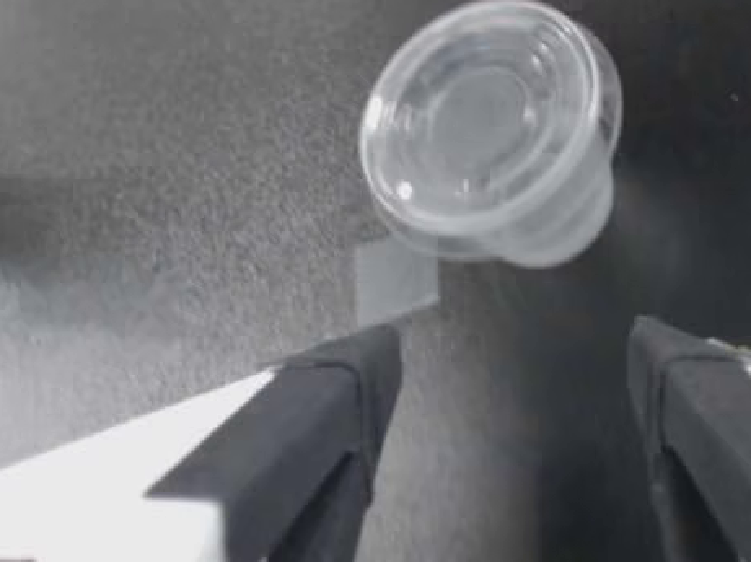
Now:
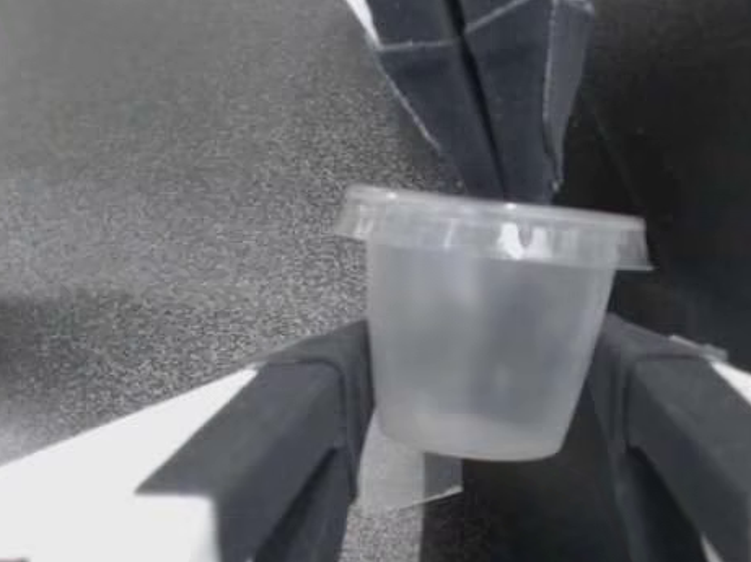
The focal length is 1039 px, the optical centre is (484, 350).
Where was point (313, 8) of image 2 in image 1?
out of view
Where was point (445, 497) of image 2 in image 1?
[421, 307]
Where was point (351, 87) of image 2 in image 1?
out of view
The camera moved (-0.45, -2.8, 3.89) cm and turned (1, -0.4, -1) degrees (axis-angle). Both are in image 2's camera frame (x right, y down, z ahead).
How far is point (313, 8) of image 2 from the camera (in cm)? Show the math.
Match in image 1: out of view, so can't triangulate
Estimated depth: about 21.6 cm
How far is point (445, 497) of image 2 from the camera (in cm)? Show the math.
Match in image 1: (421, 307)
Lens distortion: small
With the camera's turn undone = (421, 307) rotated by (-1, 0.4, 1) degrees = (429, 324)
Disparity in y = 324 - 497 = -173 px
Pixels from centre = 324 - 350 = -26 px
Depth = (focal length * move down - pixels from centre * move ahead) / disparity = (1039 * (-2.8) - (-26) * 3.89) / (-173) = (-2909.2 - (-101.14)) / (-173) = -2808.06 / (-173) = 16.2 cm
